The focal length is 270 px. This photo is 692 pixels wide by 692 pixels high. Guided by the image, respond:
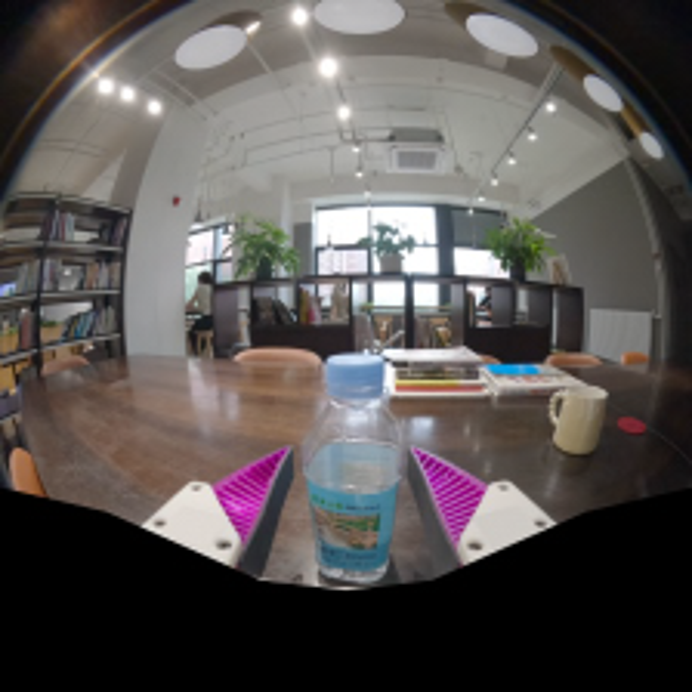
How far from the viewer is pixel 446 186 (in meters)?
5.09

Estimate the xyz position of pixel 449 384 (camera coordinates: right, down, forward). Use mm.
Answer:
(237, 91, 591)

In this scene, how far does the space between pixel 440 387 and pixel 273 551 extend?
19.99 inches

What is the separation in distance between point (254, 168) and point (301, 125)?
6.400 feet

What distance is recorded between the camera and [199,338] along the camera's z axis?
3.18m

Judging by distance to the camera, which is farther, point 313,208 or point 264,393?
point 313,208

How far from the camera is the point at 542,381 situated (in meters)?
0.55

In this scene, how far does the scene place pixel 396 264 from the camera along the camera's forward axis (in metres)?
1.82

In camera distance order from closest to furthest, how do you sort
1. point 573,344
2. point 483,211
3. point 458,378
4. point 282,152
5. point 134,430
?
point 134,430 < point 458,378 < point 573,344 < point 282,152 < point 483,211

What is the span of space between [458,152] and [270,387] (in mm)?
5554

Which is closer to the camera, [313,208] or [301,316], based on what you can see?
[301,316]

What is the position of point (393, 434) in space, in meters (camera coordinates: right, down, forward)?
(0.026, 0.050, 0.145)

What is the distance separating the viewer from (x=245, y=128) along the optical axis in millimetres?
3130

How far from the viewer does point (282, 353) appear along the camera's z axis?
1103mm

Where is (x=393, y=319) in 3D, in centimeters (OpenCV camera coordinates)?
(93.3, -50.6, 530.8)

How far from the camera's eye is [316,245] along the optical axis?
6.28 meters

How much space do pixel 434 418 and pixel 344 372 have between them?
1.280 ft

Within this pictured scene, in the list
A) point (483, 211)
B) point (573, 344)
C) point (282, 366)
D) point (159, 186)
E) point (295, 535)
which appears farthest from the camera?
point (483, 211)

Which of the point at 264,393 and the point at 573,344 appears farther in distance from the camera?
the point at 573,344

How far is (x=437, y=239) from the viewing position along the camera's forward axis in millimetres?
5789

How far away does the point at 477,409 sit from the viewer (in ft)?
1.64

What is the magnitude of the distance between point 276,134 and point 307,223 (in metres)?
2.74

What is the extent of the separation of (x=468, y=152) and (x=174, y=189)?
5040mm
